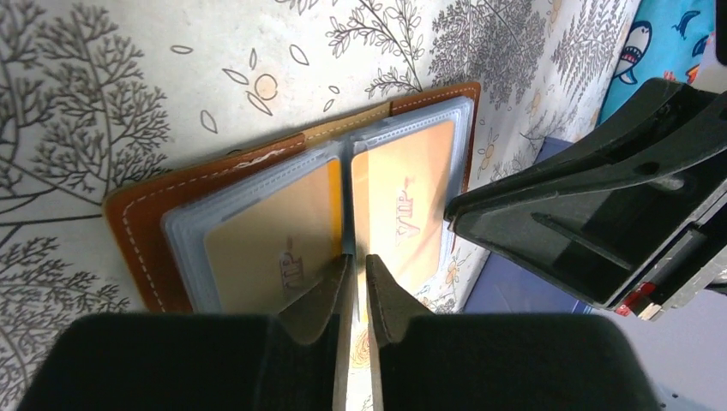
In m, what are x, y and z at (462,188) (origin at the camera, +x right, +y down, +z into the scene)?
(0.052, -0.011, 0.198)

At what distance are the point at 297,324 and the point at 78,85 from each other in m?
0.067

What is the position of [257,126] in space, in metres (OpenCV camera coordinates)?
(-0.031, -0.024, 0.107)

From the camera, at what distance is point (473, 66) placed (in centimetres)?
17.8

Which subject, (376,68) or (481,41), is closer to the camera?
(376,68)

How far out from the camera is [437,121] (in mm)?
156

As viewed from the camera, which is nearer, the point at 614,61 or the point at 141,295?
the point at 141,295

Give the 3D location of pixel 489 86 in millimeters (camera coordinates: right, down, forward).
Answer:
(66, -66, 196)

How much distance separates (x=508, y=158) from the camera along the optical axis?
10.08 inches

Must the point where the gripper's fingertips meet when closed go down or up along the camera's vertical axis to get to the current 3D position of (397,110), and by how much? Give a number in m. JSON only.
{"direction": "up", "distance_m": 0.059}

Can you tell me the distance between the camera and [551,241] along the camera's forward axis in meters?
0.168

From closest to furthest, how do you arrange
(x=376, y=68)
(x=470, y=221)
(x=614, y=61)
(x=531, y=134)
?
1. (x=376, y=68)
2. (x=470, y=221)
3. (x=531, y=134)
4. (x=614, y=61)

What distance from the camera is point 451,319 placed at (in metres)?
0.039

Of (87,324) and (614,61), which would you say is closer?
(87,324)

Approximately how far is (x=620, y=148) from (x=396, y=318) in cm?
15.5

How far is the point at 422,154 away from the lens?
15.6 centimetres

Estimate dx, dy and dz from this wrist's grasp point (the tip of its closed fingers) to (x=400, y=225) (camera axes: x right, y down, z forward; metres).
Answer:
(0.018, -0.012, 0.013)

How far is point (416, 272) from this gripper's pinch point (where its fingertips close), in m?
0.052

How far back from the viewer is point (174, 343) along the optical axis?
0.032 meters

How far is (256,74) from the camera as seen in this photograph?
101 mm

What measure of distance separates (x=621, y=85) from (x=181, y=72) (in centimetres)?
42.1

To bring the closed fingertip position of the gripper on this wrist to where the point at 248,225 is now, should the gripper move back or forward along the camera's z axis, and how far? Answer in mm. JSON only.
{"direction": "back", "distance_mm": 44}

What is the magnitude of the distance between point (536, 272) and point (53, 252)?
0.176 metres

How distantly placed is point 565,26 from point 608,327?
26.7 centimetres

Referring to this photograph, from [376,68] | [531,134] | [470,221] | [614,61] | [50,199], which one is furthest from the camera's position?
[614,61]

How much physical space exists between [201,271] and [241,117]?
0.143 feet

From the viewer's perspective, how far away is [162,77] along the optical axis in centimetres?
8.5
